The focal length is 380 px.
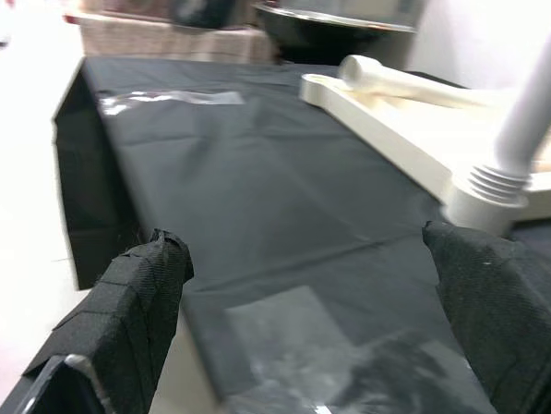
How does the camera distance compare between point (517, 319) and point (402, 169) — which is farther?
point (402, 169)

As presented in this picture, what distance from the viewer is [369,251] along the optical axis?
0.850ft

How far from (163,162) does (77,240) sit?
573 mm

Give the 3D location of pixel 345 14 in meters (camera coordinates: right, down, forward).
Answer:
(0.163, -0.444, 0.850)

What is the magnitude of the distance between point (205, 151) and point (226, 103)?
0.145 meters

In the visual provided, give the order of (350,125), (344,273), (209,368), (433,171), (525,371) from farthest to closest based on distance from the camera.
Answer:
(350,125), (433,171), (344,273), (209,368), (525,371)

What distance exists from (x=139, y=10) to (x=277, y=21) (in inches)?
14.88

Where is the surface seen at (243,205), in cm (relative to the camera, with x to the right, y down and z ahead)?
(-2.4, -0.1, 28.5)

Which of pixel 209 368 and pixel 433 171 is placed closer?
pixel 209 368

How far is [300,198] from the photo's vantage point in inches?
12.10

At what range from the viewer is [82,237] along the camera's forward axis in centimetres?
79.0

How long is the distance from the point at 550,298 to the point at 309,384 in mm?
127

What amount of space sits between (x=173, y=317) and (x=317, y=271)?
15.3cm

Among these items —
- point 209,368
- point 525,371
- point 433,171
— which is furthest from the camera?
point 433,171

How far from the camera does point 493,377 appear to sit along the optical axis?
7.4 cm

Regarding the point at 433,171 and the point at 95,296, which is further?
the point at 433,171

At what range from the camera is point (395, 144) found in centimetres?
40.7

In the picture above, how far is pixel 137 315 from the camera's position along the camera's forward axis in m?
0.072

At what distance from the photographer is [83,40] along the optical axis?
94.1 centimetres

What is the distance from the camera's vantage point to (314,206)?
0.983 feet

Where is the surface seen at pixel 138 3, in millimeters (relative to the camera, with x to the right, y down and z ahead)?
(-356, -532, 975)

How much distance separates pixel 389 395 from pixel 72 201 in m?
0.721

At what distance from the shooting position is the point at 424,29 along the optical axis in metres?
0.941
